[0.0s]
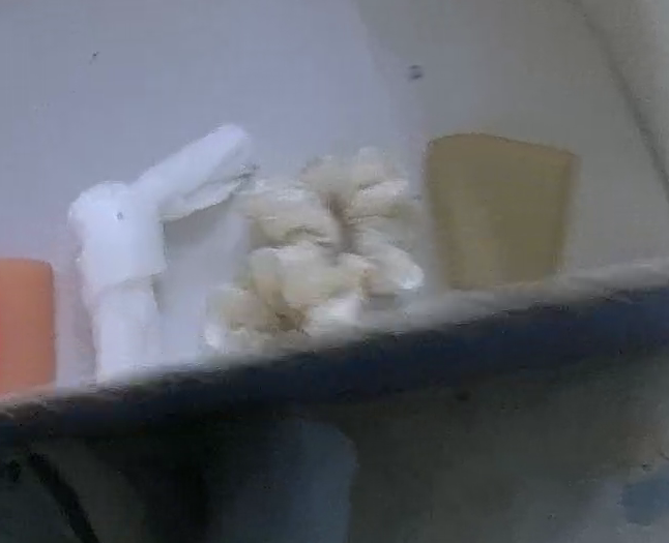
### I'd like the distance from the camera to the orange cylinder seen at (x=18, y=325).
162 mm

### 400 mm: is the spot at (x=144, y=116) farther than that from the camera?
no

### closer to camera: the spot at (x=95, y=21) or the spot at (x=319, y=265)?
the spot at (x=319, y=265)

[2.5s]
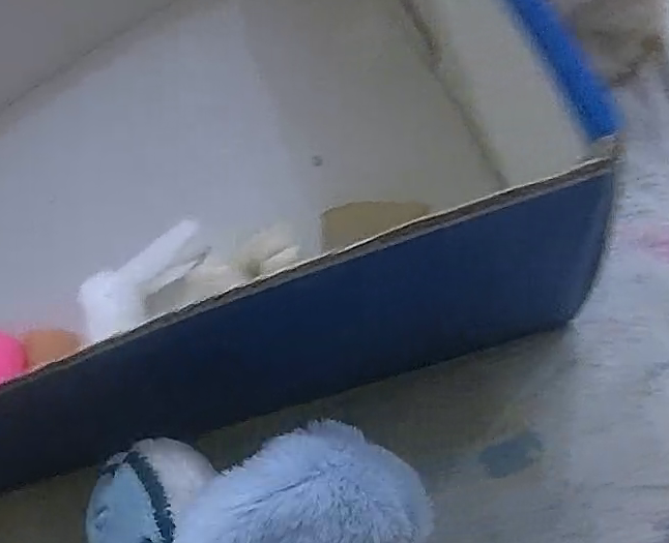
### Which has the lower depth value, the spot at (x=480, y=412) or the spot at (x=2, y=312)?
the spot at (x=480, y=412)

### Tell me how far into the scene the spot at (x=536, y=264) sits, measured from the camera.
129 mm

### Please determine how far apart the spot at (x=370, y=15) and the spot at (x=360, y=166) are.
75 mm

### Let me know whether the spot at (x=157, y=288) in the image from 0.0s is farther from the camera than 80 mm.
yes

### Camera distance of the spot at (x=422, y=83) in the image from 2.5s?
241 mm

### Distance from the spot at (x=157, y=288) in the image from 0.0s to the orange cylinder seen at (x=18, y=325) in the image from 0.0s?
41 mm

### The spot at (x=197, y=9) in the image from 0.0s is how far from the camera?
199 mm

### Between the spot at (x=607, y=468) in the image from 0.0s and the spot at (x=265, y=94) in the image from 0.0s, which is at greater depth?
the spot at (x=265, y=94) in the image from 0.0s

